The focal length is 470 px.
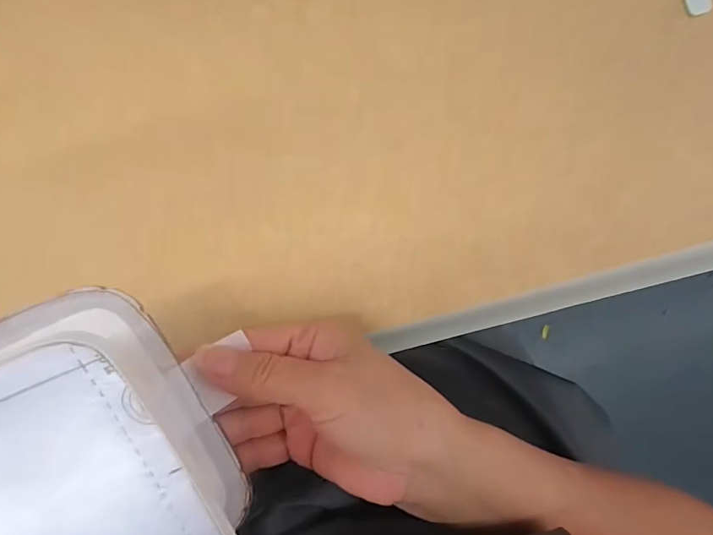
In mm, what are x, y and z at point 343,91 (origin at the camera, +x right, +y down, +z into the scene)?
(-7, -107, 284)

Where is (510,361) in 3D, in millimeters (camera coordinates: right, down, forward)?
(131, 78, 387)

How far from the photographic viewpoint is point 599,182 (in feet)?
0.863

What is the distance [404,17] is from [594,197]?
0.508 feet

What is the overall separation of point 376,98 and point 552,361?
86.6 cm

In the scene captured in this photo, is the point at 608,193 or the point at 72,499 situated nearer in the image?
the point at 72,499

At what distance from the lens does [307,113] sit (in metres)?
0.288

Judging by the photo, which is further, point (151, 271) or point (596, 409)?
point (596, 409)

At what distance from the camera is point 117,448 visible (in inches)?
6.59

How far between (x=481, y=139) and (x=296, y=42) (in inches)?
4.97

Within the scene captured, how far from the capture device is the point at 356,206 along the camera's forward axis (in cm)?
28.6

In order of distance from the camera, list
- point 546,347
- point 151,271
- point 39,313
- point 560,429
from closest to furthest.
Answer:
point 39,313 < point 151,271 < point 560,429 < point 546,347

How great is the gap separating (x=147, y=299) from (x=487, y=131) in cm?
23.2

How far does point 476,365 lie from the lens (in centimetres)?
38.6

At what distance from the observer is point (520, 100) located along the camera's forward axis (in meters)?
0.269

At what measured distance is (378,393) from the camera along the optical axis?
0.216 meters

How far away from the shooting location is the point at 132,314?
0.218 m

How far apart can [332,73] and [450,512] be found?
24.9 cm

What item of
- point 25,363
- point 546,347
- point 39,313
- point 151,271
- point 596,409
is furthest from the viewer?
point 546,347

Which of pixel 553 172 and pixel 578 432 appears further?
pixel 578 432

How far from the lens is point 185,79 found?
0.968ft

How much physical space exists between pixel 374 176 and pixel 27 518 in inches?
8.54

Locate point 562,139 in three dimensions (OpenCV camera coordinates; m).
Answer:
(0.122, -0.076, 0.266)
